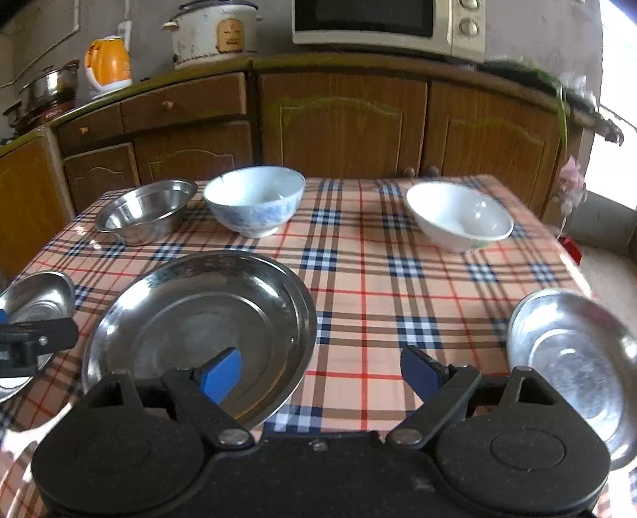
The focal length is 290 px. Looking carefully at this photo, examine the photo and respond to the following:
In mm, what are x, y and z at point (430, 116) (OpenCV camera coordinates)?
(241, -352, 541)

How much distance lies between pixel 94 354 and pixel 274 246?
0.781 feet

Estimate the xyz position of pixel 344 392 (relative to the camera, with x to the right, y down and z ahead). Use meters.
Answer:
(0.019, 0.084, 0.210)

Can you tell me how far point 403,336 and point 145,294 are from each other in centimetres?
25.6

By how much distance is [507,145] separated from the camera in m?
0.54

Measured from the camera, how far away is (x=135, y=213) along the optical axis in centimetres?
40.4

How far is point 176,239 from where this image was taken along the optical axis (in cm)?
37.5

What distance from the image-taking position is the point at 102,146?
2.137 feet

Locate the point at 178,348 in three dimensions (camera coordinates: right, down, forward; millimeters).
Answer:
(-124, 61, 238)

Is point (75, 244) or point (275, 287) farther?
point (75, 244)

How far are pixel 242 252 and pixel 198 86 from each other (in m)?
0.52

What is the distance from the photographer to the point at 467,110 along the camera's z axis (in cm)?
51.5

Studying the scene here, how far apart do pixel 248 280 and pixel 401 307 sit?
5.95 inches

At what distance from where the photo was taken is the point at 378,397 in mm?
205

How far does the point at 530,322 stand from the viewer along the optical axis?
23.5cm

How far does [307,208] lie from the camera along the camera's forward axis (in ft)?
1.41

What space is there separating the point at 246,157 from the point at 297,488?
28.76 inches

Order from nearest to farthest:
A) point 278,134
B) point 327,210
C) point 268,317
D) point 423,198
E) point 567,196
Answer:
point 268,317, point 423,198, point 327,210, point 278,134, point 567,196

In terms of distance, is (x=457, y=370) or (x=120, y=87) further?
(x=120, y=87)

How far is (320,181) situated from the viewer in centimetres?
51.4

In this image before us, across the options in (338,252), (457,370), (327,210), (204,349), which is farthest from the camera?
(327,210)

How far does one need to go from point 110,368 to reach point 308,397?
6.89 inches

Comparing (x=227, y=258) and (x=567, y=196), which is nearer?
(x=227, y=258)
